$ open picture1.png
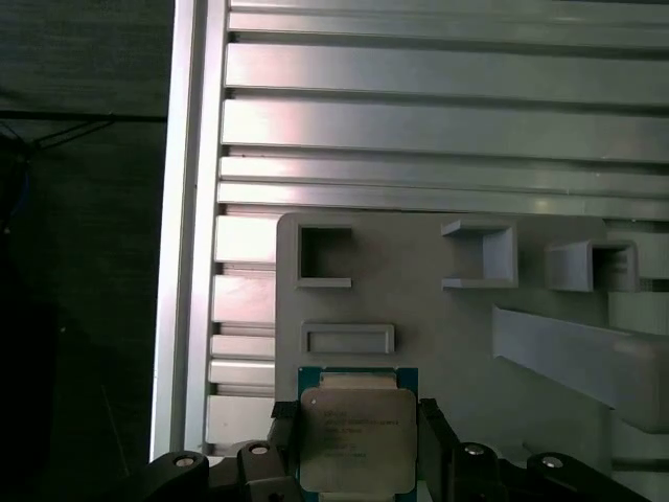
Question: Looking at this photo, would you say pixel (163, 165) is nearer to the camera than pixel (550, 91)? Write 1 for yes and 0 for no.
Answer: 0

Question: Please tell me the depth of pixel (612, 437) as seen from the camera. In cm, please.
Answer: 27.2 cm.

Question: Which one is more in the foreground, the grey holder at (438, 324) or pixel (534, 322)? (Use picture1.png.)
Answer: Pixel (534, 322).

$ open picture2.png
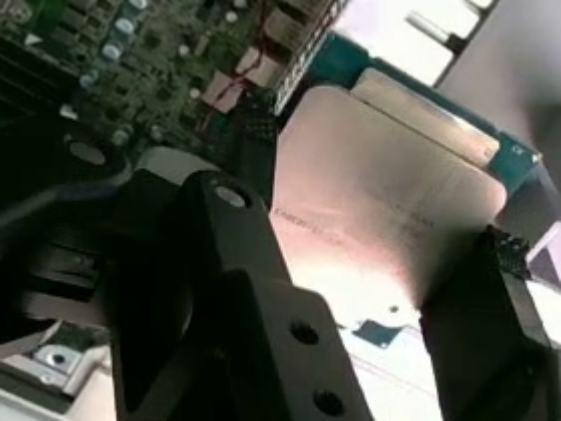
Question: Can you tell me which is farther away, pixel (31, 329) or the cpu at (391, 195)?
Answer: The cpu at (391, 195).

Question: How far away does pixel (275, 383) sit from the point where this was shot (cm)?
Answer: 7.6 cm.

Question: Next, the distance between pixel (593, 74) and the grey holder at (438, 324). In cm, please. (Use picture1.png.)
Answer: 20.4 cm.

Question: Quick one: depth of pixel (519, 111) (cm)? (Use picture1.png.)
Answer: 28.2 cm.

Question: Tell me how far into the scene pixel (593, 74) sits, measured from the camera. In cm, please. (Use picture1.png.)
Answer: 28.3 cm.

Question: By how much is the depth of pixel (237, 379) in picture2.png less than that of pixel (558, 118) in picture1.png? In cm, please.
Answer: 20.0 cm.

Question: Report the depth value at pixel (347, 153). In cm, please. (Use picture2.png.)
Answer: 13.9 cm.

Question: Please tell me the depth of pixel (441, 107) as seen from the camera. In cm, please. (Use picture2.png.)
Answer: 14.1 cm.

